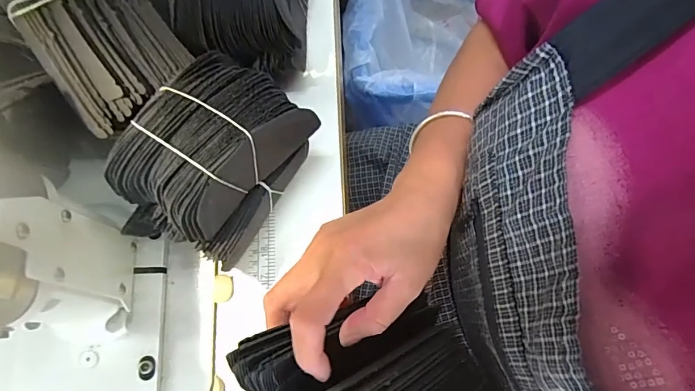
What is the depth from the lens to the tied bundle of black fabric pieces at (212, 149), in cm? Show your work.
Opposite edges: (260, 73), (155, 235)
Actual size across the view ≈ 15.0 cm
Apparent size = √((260 − 155)² + (235 − 73)²) = 193 px
Focal length ≈ 410 px
Depth = focal length × actual size ÷ apparent size = 410 × 15.0 ÷ 193 = 31.9 cm
